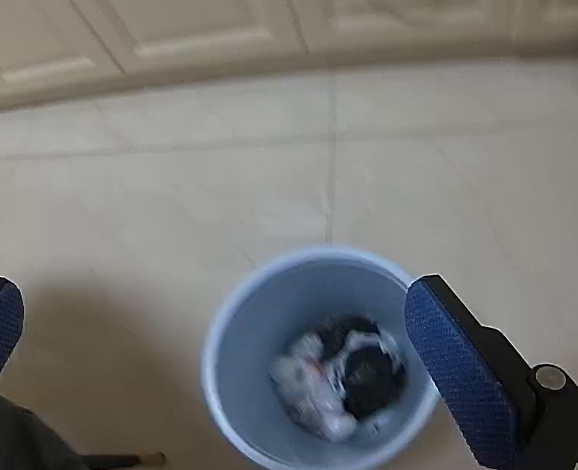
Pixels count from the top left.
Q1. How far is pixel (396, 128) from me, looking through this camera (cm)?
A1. Its depth is about 83.3 centimetres.

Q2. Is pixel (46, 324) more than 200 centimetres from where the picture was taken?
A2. No.

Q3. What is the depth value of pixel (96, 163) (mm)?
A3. Roughly 945 millimetres.

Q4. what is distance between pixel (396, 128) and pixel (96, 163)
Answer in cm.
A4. Best guess: 64.0 centimetres.

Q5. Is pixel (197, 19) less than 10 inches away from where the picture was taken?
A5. No.

